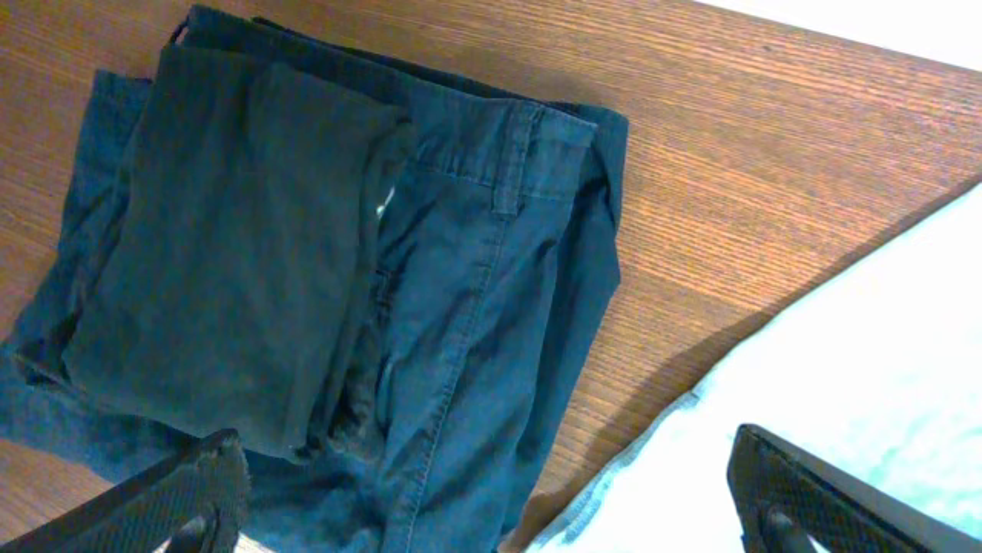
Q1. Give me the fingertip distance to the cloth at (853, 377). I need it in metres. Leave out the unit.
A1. 0.22

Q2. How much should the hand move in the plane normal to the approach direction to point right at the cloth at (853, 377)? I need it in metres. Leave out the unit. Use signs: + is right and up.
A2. (0.17, -0.08)

